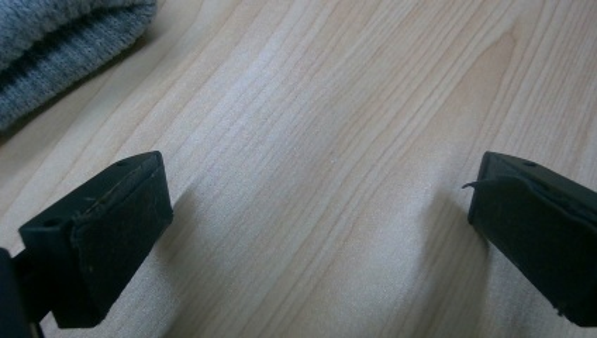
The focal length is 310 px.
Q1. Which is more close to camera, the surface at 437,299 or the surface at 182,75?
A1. surface at 437,299

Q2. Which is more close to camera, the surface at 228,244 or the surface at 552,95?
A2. surface at 228,244

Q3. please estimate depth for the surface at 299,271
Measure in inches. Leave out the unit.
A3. 3.5

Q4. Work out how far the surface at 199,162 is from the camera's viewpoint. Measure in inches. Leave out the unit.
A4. 4.0

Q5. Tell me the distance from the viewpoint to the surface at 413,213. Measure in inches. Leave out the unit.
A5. 3.8

